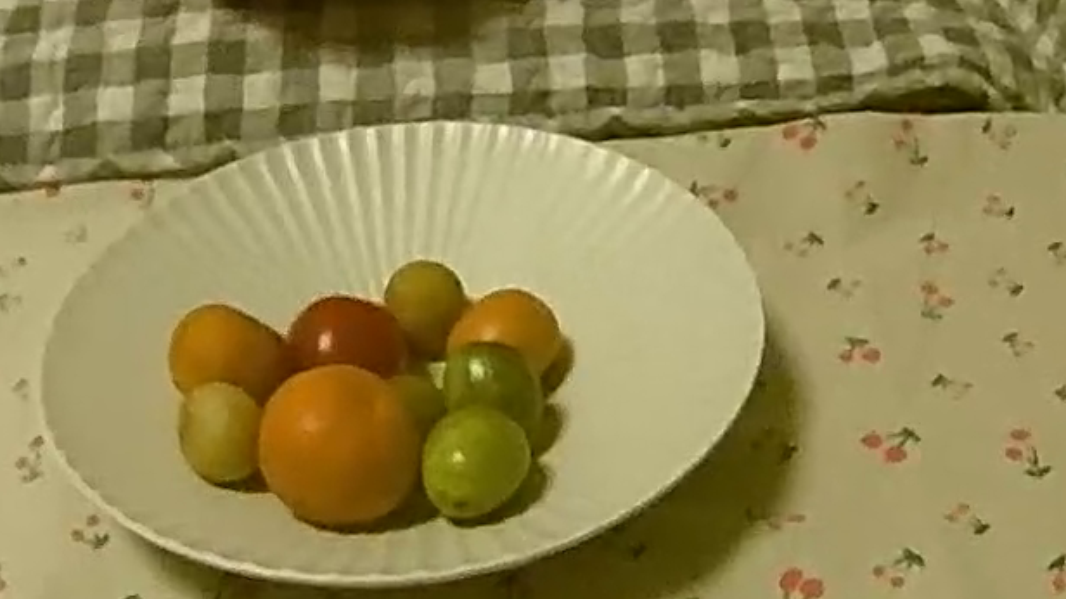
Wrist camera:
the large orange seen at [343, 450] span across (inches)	1.6
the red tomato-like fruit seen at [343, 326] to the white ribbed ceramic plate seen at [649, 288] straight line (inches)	3.7
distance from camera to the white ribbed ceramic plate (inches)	15.3
